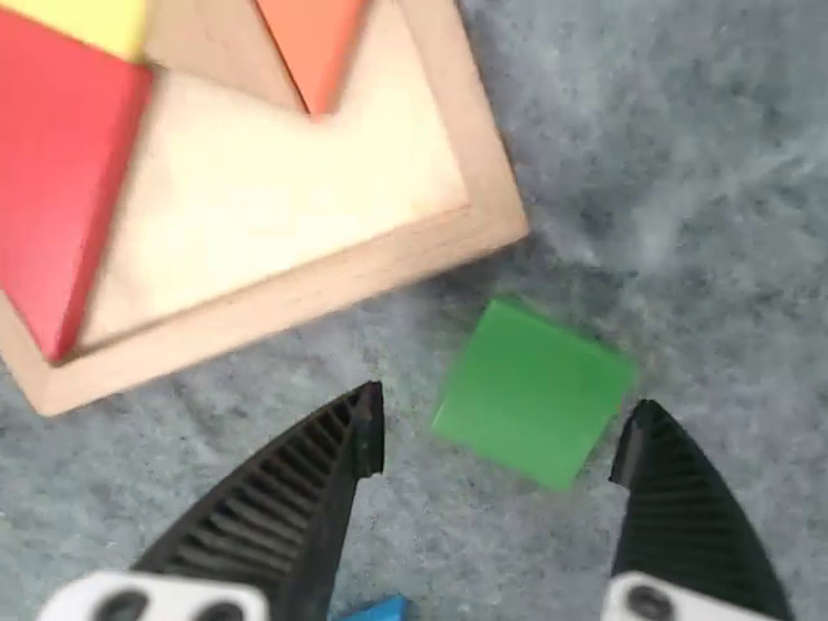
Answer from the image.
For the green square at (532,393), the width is 3.7 centimeters.
